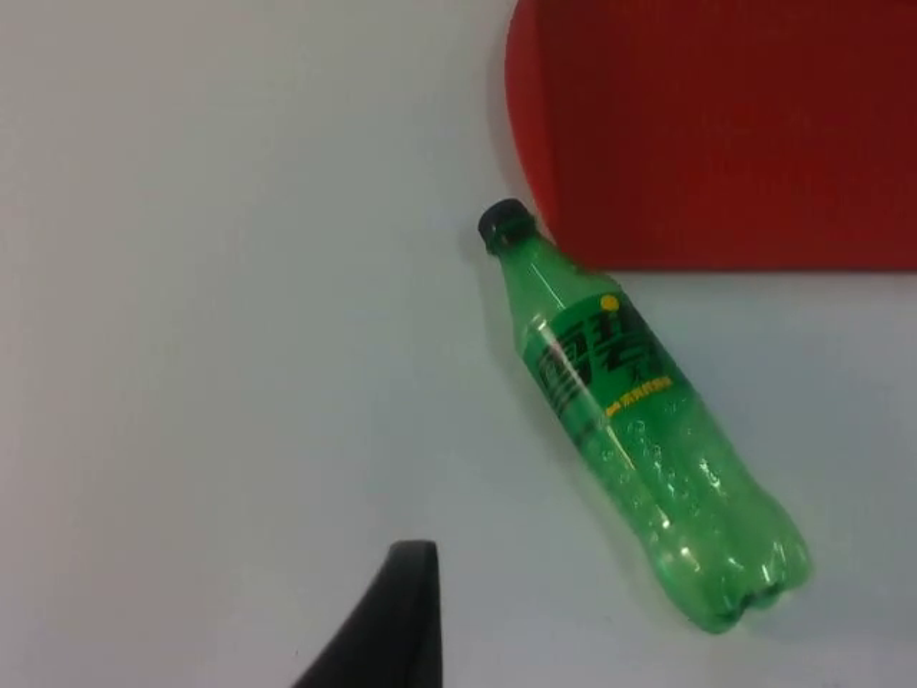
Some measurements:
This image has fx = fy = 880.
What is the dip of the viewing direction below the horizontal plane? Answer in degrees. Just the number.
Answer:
59
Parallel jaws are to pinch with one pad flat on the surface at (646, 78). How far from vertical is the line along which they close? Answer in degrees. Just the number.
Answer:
3
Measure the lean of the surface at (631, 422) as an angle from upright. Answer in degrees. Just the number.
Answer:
68
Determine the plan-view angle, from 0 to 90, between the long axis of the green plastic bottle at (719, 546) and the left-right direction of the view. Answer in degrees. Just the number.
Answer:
60
